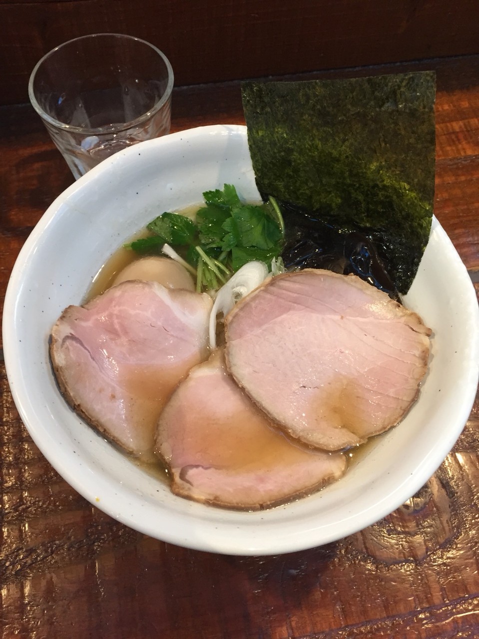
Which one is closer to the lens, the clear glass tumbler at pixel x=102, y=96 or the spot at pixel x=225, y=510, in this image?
The spot at pixel x=225, y=510
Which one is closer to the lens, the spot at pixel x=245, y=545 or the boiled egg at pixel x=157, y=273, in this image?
The spot at pixel x=245, y=545
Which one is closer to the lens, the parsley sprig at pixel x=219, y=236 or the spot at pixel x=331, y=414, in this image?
The spot at pixel x=331, y=414
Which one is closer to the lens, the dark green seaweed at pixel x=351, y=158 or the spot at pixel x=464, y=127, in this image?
The dark green seaweed at pixel x=351, y=158
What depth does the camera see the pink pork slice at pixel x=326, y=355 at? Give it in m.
~0.270 m
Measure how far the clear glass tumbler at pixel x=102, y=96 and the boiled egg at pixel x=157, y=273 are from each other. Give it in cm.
~11.6 cm
